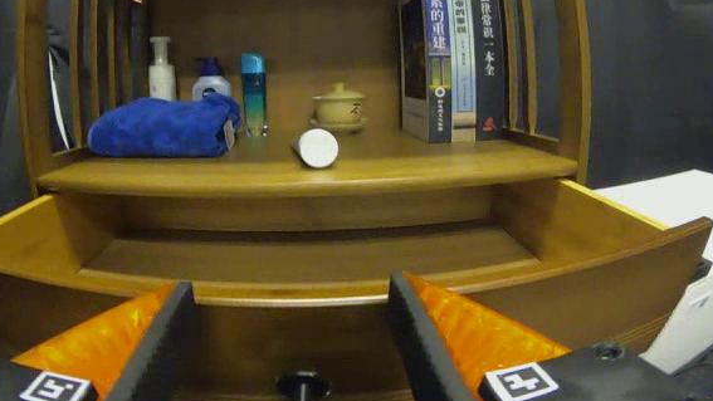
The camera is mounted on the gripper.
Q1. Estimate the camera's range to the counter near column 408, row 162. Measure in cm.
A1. 42.5 centimetres, roughly.

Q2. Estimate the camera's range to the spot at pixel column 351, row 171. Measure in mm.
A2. It's roughly 396 millimetres from the lens.

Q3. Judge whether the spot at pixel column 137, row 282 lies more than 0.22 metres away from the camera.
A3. Yep.

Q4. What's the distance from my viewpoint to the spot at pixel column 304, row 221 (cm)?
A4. It's roughly 51.8 centimetres from the lens.

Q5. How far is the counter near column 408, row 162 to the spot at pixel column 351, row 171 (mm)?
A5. Just about 66 millimetres.

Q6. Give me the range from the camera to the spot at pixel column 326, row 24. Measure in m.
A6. It's roughly 0.609 metres from the lens.

